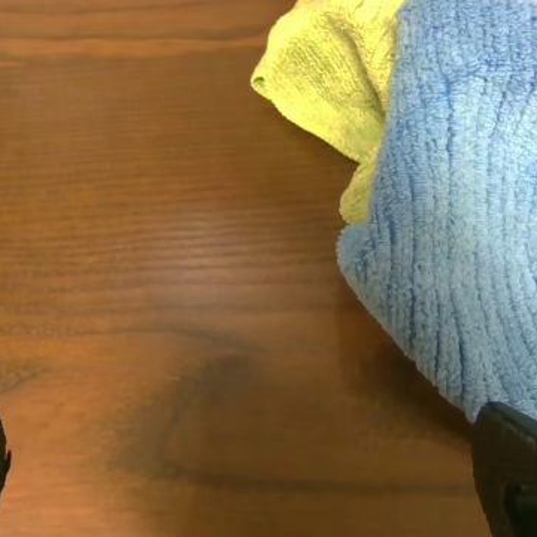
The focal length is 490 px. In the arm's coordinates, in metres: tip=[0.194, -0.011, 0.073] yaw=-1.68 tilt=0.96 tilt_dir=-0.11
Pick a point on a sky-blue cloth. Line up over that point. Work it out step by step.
Sky-blue cloth: at (525, 260)
Where the gripper would land: (230, 492)
Error right in the picture ≈ 0.110 m
Error up in the picture ≈ 0.076 m
Picture right, in the arm's axes = (cos(yaw), sin(yaw)) = (cos(-1.68), sin(-1.68)) = (-0.109, -0.994)
Picture up, in the arm's axes = (-sin(yaw), cos(yaw)) = (0.994, -0.109)
Move = error right · picture right + error up · picture up = 0.110 · (-0.109, -0.994) + 0.076 · (0.994, -0.109) = (0.064, -0.118) m
Target = tip + move = (0.194, -0.011) + (0.064, -0.118) = (0.258, -0.129) m
Length of the move = √(0.064² + (-0.118)²) = 0.134 m
Already lined up (within 0.02 m)? 0.134 ≥ 0.02, so no
